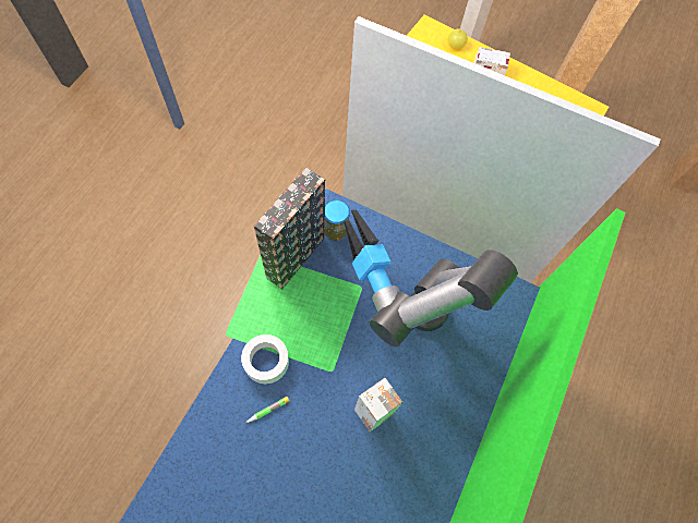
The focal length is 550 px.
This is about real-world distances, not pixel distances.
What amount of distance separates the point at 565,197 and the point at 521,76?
0.865 m

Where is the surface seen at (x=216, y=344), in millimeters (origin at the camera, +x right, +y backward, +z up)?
(-568, -2349, -358)

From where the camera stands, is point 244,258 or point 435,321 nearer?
point 435,321

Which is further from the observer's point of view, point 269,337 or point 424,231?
point 424,231

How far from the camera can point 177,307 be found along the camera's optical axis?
240.9cm

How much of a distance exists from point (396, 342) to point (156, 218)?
1737 millimetres

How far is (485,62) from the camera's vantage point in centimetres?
201.3

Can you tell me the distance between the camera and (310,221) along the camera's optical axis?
4.514 feet

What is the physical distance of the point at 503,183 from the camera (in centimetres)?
148.6

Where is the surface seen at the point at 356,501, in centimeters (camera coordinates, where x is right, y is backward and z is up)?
(1.7, -129.6, -56.9)

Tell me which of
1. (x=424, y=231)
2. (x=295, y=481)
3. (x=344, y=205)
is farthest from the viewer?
(x=424, y=231)

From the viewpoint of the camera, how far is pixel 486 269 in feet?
3.655

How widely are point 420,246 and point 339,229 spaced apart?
0.246 meters

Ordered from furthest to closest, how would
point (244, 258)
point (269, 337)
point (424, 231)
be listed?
point (244, 258)
point (424, 231)
point (269, 337)

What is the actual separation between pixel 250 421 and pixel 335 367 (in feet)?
0.820

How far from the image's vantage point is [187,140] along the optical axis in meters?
2.773

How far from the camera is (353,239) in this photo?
1381 mm

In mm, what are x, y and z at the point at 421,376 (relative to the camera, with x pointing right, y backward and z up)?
(189, -1426, -299)

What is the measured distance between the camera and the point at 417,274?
5.068ft

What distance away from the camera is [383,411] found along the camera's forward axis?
1.198 m

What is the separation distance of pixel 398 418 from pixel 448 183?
68.3 centimetres

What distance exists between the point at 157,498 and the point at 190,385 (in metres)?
1.019

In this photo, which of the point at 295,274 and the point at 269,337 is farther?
the point at 295,274
